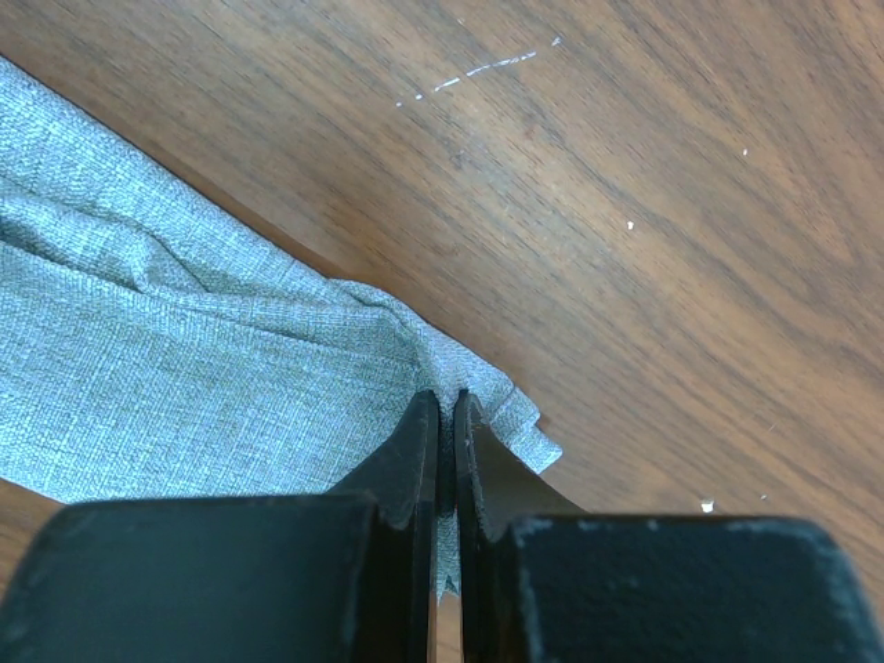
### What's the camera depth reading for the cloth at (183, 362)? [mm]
133 mm

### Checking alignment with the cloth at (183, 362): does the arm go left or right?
Left

